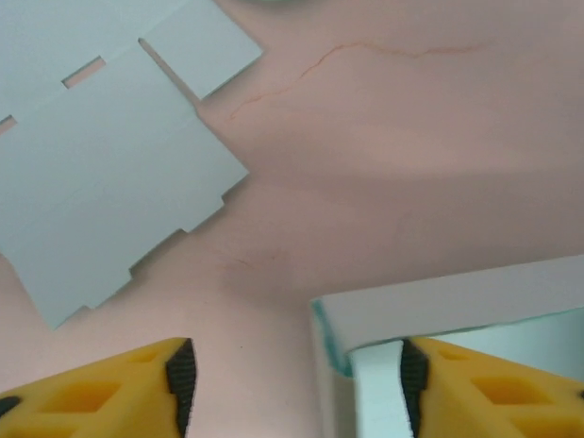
Q: In the actual world, the spot at pixel [243, 343] is how far from the spot at pixel [460, 194]?
A: 11.8 cm
Q: Estimate, in the real 3D scene, the distance from the spot at pixel [297, 147] to the spot at pixel [313, 27].
A: 6.1 cm
Q: What is the distance between the camera and the spot at pixel [460, 194]?
A: 17.2 cm
Q: What's the length of the vector from the spot at pixel [387, 163] to the spot at pixel [349, 66]?
A: 5.0 cm
Q: In this picture, how far from the camera is the spot at pixel [392, 256]?
A: 16.5 cm
Q: In terms of distance to the camera, which is greater: the spot at pixel [313, 27] or the spot at pixel [243, 343]?
A: the spot at pixel [313, 27]
Q: Estimate depth: the spot at pixel [297, 147].
A: 16.8 cm
